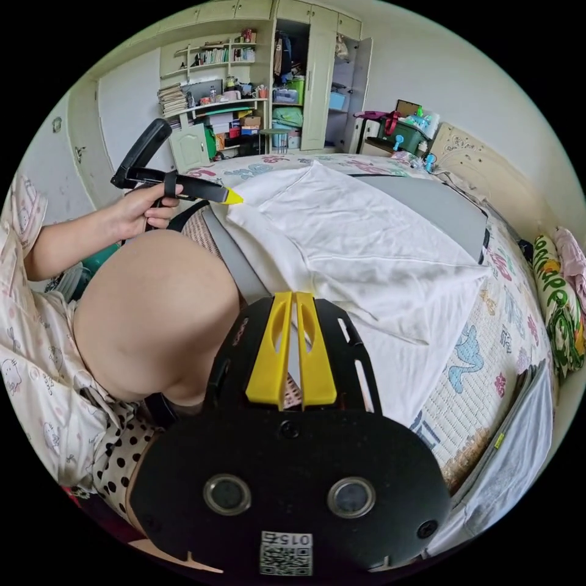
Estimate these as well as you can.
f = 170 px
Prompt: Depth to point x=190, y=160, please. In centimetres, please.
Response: 214.9 cm

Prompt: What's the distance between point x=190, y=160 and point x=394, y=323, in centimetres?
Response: 370.6 cm

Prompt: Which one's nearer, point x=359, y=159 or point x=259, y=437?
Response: point x=259, y=437

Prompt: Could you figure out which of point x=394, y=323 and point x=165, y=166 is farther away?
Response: point x=165, y=166

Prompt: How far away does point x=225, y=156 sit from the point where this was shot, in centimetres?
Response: 262.1 cm

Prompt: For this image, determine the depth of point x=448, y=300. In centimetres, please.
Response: 29.3 cm

